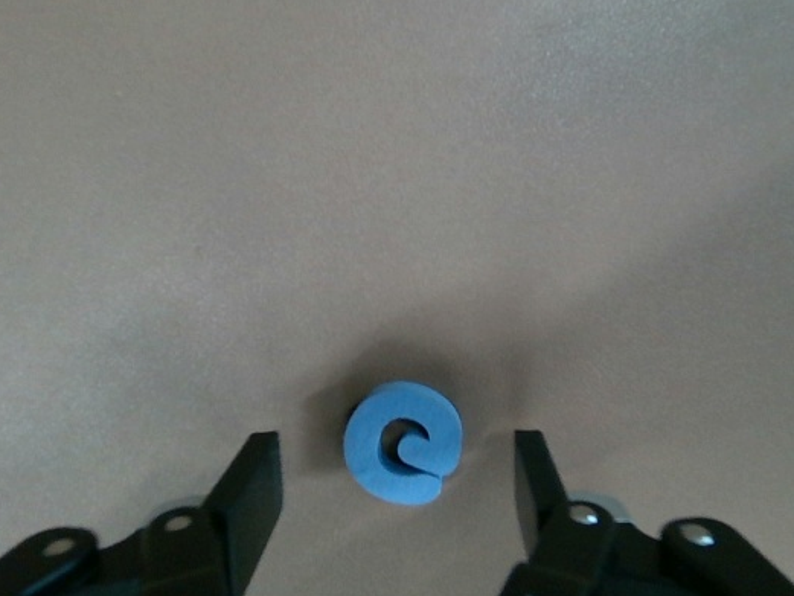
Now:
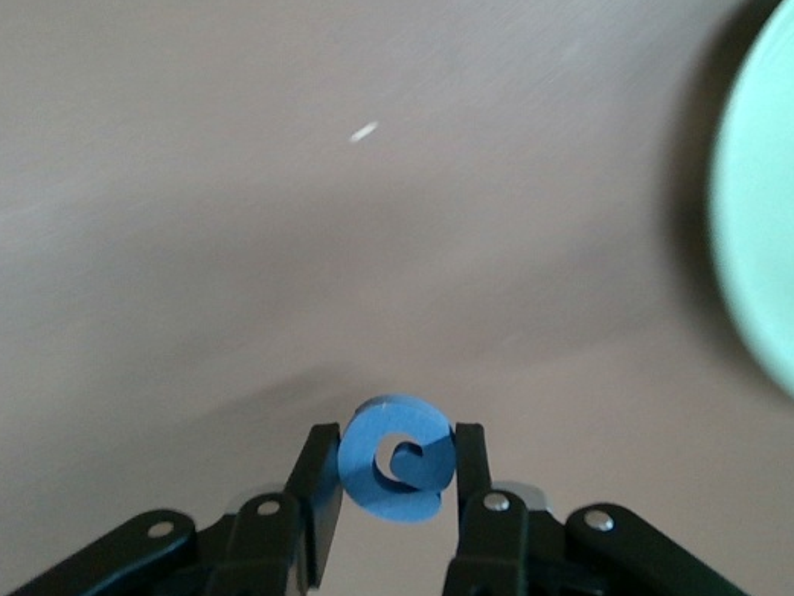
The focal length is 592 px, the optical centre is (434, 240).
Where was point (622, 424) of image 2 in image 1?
out of view
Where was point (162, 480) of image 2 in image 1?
[552, 102]
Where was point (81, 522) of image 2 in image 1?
[451, 185]
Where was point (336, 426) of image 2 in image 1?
on the gripper
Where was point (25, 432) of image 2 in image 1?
[360, 62]
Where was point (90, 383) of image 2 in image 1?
out of view
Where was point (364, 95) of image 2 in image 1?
out of view
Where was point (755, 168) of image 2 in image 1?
out of view
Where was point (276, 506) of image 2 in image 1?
on the gripper
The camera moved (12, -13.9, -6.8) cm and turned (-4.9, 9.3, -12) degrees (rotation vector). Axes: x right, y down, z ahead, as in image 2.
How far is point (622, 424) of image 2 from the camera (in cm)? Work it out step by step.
Same point in image 1: out of view, so can't triangulate
Depth ≈ 24.2 cm
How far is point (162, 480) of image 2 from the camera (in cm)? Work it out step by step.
Same point in image 1: (552, 102)
Lens distortion: small
Without the rotation = (552, 102) rotated by (4.9, -9.3, 12) degrees = (488, 69)
Disparity in y = 69 - 480 = -411 px
Pixels from centre = 69 - 240 = -171 px
Depth = (focal length × move down - pixels from centre × move ahead) / disparity = (592 × (-13.9) - (-171) × (-6.8)) / (-411) = (-8228.8 - 1162.8) / (-411) = -9391.6 / (-411) = 22.9 cm
